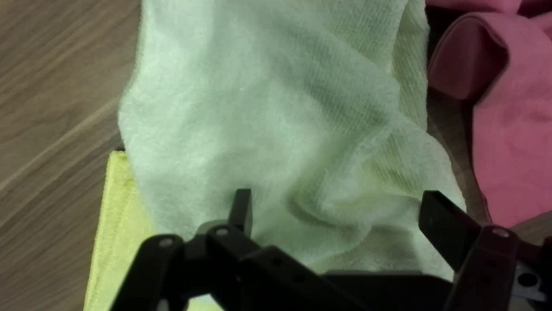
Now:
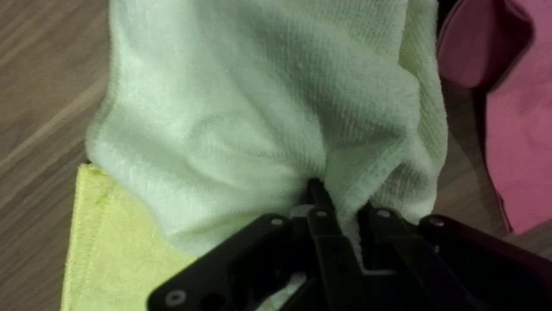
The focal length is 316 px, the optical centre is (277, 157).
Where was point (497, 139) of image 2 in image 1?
[483, 145]
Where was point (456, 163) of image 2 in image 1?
hidden
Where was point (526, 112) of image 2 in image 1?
[509, 123]
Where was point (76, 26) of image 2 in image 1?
[123, 32]
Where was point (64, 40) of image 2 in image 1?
[112, 44]
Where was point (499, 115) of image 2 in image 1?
[485, 125]
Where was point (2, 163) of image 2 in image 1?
[52, 147]
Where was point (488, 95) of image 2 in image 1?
[474, 107]
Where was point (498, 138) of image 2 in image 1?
[483, 145]
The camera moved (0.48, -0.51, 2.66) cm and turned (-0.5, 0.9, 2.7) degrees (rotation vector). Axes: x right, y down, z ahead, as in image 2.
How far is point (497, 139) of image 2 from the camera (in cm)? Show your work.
Match in image 1: (483, 145)
Lens distortion: small
Without the rotation = (483, 145) rotated by (0.5, -0.9, -2.7) degrees = (475, 133)
Shift in x = 475 − 497 = -22 px
Pixels from centre = 475 − 277 = 198 px
Depth = (focal length × move right − pixels from centre × move ahead) ÷ shift = (316 × 0.48 − 198 × 2.66) ÷ (-22) = (151.68 − 526.68) ÷ (-22) = -375 ÷ (-22) = 17.0 cm
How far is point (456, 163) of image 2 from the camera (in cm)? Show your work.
Match in image 1: hidden, so can't triangulate
Depth ≈ 18.2 cm
